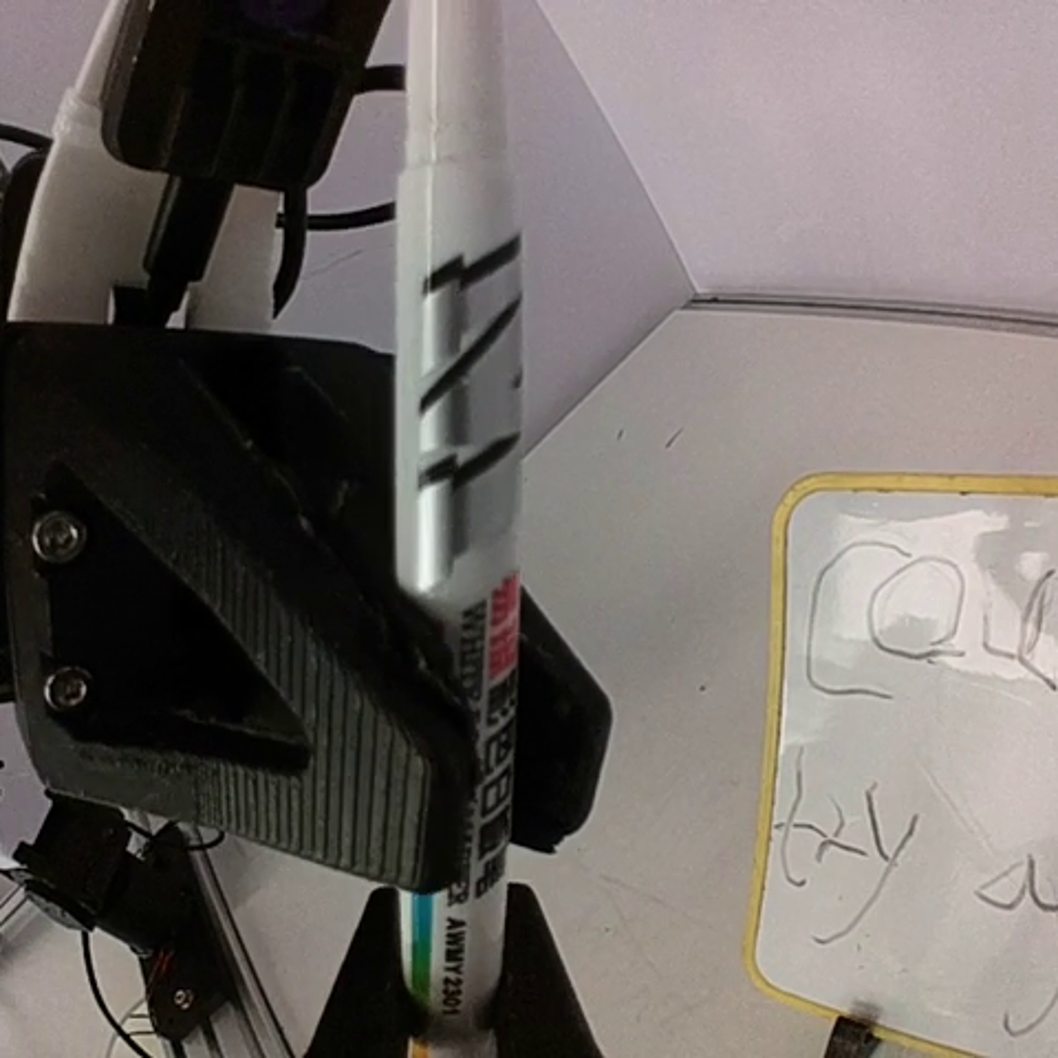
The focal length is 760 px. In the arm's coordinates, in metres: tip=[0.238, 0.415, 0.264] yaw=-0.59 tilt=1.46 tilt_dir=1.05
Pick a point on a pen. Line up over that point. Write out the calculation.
Pen: at (459, 232)
Going straight down, the gripper lands at: (470, 909)
Error right in the picture ≈ 0.042 m
Error up in the picture ≈ 0.007 m
Picture right, in the arm's axes = (cos(yaw), sin(yaw)) = (cos(-0.59), sin(-0.59)) = (0.831, -0.556)
Picture up, in the arm's axes = (-sin(yaw), cos(yaw)) = (0.556, 0.831)
Move = error right × picture right + error up × picture up = 0.042 × (0.831, -0.556) + 0.007 × (0.556, 0.831) = (0.039, -0.018) m
New position = tip + move = (0.238, 0.415) + (0.039, -0.018) = (0.277, 0.397) m
Distance to move = √(0.039² + (-0.018)²) = 0.043 m
Lined up already (within 0.02 m)? 0.043 ≥ 0.02, so no
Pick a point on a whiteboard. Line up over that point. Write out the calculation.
Whiteboard: at (968, 865)
Going straight down, the gripper lands at: (470, 909)
Error right in the picture ≈ 0.087 m
Error up in the picture ≈ 0.050 m
Picture right, in the arm's axes = (cos(yaw), sin(yaw)) = (cos(-0.59), sin(-0.59)) = (0.831, -0.556)
Picture up, in the arm's axes = (-sin(yaw), cos(yaw)) = (0.556, 0.831)
Move = error right × picture right + error up × picture up = 0.087 × (0.831, -0.556) + 0.050 × (0.556, 0.831) = (0.100, -0.007) m
New position = tip + move = (0.238, 0.415) + (0.100, -0.007) = (0.338, 0.408) m
Distance to move = √(0.100² + (-0.007)²) = 0.100 m
Lined up already (within 0.02 m)? 0.100 ≥ 0.02, so no
